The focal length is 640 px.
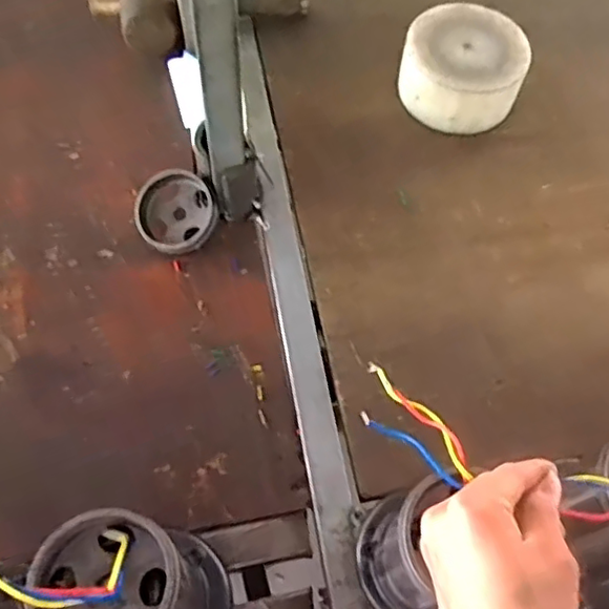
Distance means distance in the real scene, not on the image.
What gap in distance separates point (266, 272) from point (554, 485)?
412 millimetres

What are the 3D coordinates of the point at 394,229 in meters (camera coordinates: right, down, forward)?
(0.104, -0.087, 0.738)

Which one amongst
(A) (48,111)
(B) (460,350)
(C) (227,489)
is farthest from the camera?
(A) (48,111)

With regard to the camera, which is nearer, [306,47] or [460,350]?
[460,350]

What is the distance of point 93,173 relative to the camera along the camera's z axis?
30.73 inches

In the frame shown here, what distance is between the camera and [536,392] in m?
0.654

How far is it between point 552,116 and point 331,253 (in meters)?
0.366

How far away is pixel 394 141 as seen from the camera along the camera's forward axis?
2.624 ft

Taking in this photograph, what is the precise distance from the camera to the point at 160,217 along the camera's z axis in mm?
732

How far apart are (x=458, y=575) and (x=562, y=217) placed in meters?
0.546

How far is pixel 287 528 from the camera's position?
587 millimetres

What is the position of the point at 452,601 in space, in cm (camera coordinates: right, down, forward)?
(7.6, 15.3, 32.9)

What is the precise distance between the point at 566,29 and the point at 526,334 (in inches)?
18.16

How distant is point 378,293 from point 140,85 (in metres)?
0.434

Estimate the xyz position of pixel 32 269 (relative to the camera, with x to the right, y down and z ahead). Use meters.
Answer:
(-0.305, -0.039, 0.724)

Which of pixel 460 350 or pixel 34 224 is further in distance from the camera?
pixel 34 224

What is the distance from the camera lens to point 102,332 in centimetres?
69.4

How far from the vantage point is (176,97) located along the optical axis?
0.815 meters

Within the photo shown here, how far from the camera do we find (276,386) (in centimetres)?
65.2

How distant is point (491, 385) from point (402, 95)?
1.298ft

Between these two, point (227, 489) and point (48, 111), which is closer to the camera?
point (227, 489)

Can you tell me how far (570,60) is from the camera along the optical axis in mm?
851

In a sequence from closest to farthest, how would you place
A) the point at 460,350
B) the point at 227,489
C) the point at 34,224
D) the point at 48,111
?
the point at 227,489, the point at 460,350, the point at 34,224, the point at 48,111
